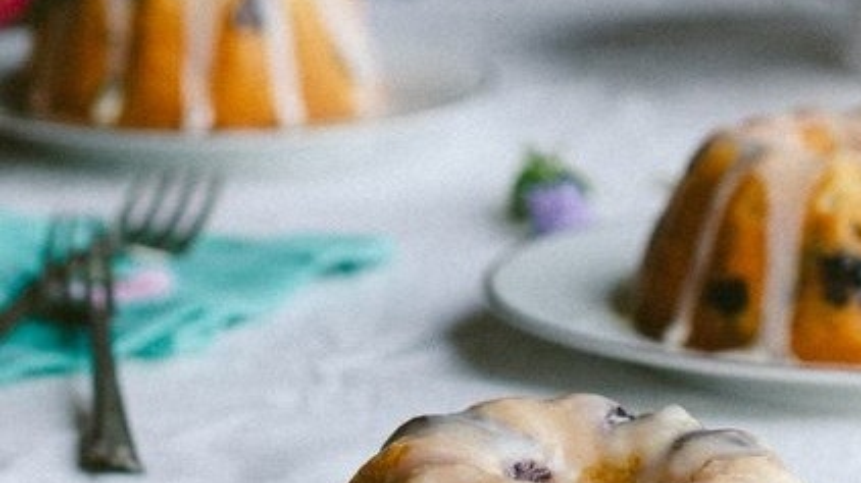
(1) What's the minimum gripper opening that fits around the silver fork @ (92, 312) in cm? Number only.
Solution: 1.8
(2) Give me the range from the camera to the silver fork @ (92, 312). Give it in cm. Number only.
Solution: 92.1
